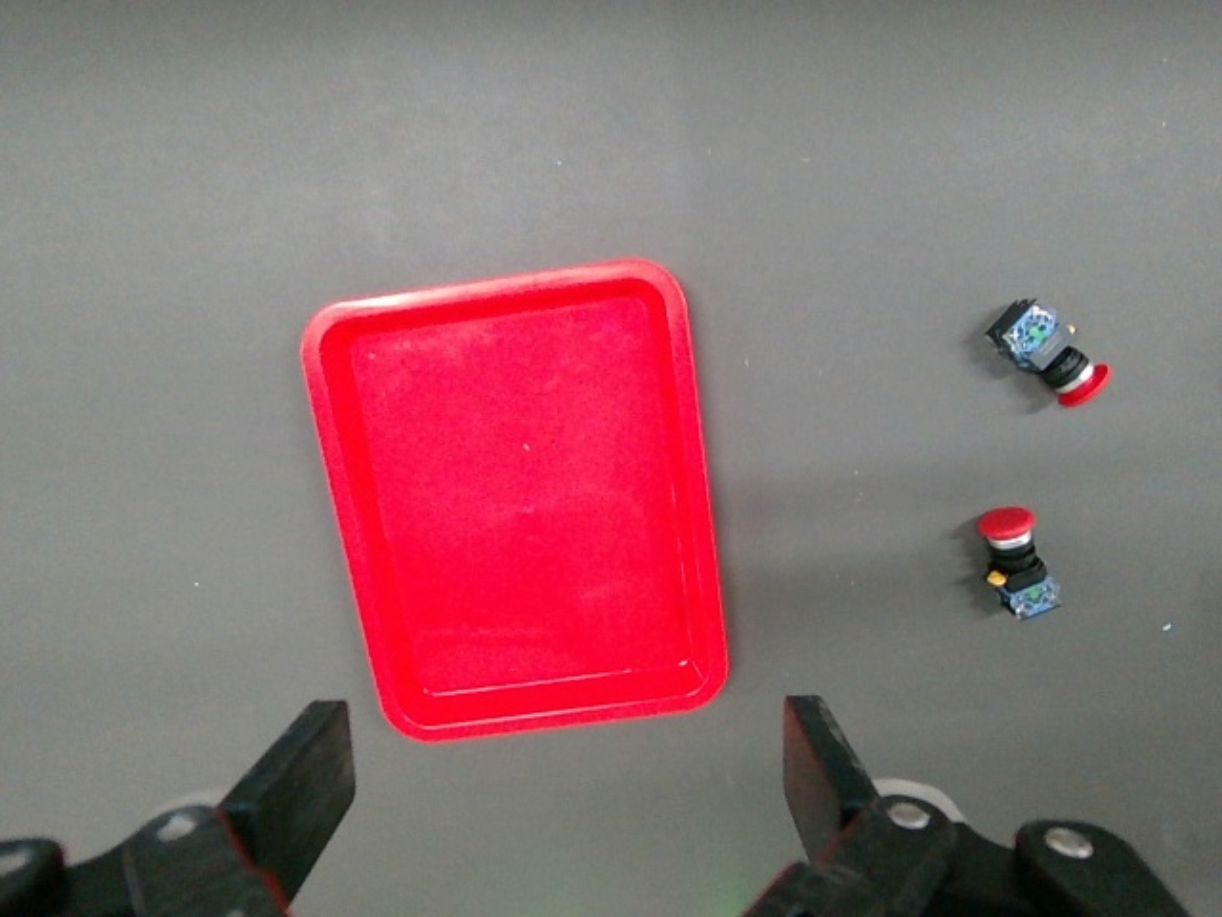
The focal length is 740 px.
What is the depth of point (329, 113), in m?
0.496
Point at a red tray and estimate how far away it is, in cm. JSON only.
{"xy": [510, 421], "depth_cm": 53.8}
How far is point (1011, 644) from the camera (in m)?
0.576
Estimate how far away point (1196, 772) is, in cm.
59.9
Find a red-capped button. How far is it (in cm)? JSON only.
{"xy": [1003, 524], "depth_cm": 53.3}
